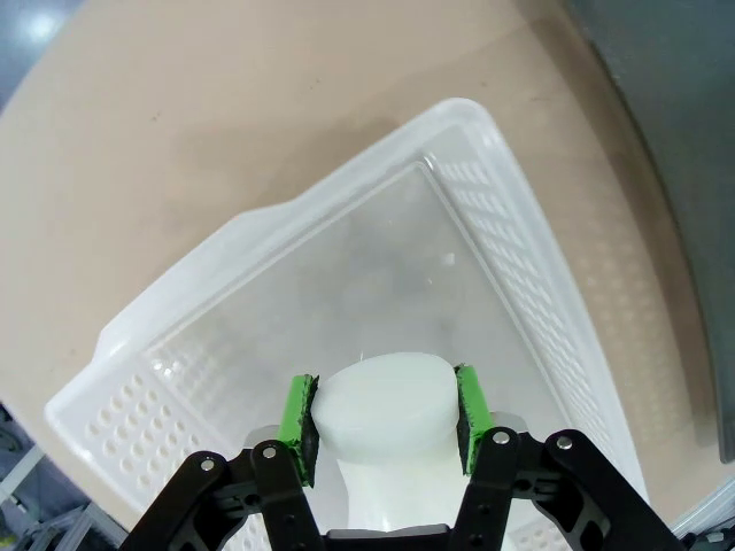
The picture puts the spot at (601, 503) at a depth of 7.5 cm.
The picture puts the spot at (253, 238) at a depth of 11.5 cm.
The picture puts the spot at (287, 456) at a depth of 10.2 cm.
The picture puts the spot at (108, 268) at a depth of 19.7 cm.
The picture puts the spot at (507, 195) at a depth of 11.2 cm.
